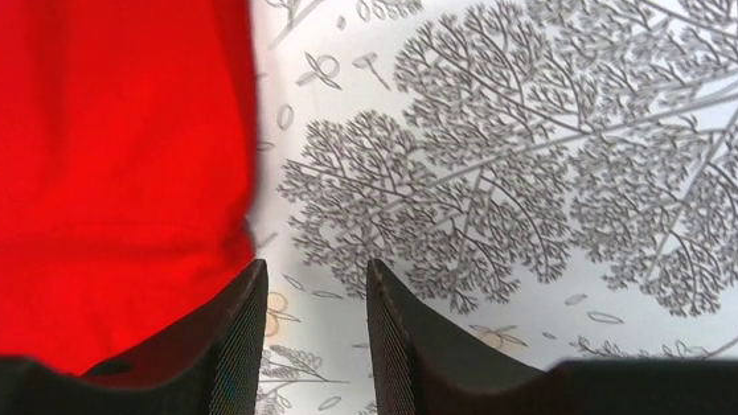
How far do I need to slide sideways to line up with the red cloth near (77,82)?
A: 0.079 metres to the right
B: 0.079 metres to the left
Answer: B
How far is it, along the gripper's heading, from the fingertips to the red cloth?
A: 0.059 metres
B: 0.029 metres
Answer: A
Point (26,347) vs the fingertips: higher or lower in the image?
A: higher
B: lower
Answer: B
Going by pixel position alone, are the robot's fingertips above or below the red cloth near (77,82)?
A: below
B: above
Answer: A
